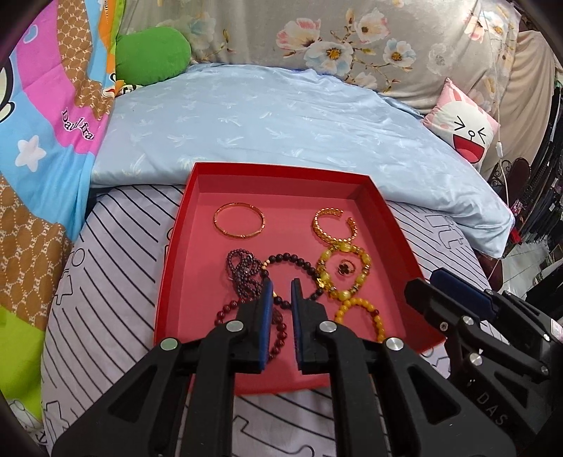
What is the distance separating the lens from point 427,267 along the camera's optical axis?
253mm

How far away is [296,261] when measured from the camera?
23.0 cm

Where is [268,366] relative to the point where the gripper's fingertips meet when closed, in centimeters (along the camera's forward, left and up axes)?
(2.4, 1.1, -8.2)

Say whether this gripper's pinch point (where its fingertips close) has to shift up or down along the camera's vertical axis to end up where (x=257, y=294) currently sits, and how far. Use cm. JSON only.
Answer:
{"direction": "down", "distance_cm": 2.7}

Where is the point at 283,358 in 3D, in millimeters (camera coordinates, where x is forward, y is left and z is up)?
(162, -2, -112)

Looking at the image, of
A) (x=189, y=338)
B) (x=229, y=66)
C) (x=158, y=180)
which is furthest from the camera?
(x=229, y=66)

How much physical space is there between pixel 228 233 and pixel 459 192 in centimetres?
50.4

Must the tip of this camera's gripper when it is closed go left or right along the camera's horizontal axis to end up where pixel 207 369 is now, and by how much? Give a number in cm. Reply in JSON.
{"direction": "left", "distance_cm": 2.2}

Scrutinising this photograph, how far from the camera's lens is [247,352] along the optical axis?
66 millimetres

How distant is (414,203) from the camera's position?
0.335 m

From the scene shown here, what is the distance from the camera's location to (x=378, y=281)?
228 millimetres

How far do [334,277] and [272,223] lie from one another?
97 millimetres

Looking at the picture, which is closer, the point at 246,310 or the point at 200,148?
the point at 246,310

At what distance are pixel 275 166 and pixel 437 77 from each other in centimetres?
112.2

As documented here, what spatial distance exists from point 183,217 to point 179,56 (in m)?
0.813

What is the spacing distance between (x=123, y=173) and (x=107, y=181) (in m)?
0.036

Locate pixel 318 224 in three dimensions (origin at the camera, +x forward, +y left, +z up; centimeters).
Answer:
(27.0, -4.7, 0.5)

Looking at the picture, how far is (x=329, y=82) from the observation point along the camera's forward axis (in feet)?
2.403

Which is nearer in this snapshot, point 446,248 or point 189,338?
point 189,338

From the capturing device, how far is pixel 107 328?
141 mm

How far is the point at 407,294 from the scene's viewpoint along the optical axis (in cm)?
11.4

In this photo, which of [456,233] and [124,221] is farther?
[456,233]

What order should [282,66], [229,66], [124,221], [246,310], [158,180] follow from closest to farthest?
[246,310], [124,221], [158,180], [229,66], [282,66]

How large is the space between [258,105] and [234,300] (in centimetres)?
42.3

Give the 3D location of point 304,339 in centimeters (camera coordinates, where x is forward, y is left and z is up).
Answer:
(7.3, -0.8, -4.1)

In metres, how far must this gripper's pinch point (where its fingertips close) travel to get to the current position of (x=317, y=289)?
0.090

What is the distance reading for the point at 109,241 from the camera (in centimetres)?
20.1
